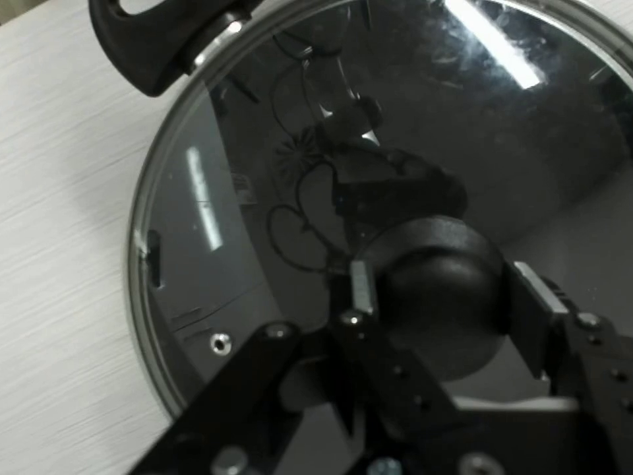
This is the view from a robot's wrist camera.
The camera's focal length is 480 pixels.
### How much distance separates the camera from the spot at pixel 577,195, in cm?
That's 19.4 cm.

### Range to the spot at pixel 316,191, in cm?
20.8 cm.

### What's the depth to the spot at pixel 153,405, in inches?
I'd say 13.2 in.

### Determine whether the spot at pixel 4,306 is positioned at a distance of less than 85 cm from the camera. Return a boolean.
True

